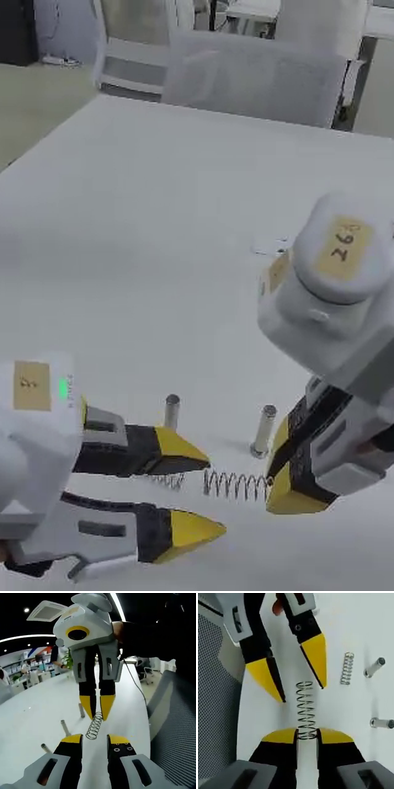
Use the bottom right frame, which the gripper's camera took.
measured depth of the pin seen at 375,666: 17.3 cm
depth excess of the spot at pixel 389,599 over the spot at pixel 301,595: 13.1 cm
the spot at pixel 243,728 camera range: 22.8 cm
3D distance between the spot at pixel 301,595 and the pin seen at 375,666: 13.5 cm
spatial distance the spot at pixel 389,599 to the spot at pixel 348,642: 17.8 cm
